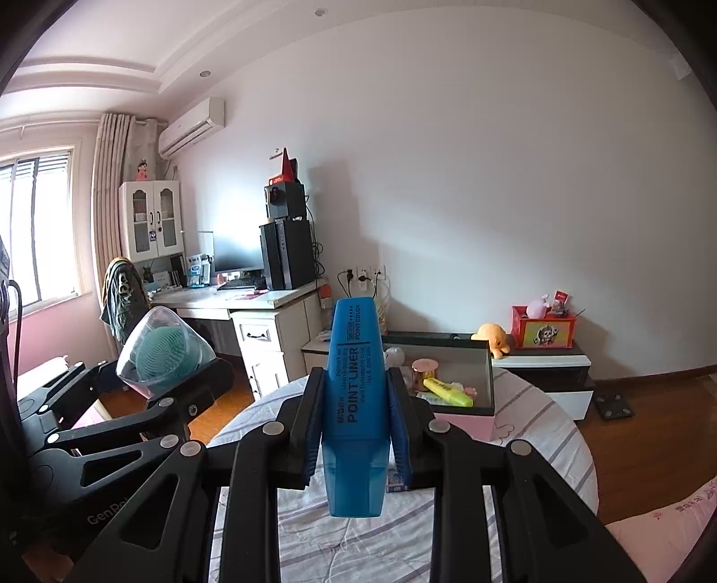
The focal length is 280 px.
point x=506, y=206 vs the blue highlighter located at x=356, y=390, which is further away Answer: Point x=506, y=206.
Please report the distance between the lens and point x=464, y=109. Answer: Somewhere near 114.2 cm.
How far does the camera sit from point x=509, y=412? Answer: 35.9 cm or so.
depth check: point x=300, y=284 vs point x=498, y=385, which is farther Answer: Point x=300, y=284 is the farther one.
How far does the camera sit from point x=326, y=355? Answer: I'd estimate 136.8 cm.
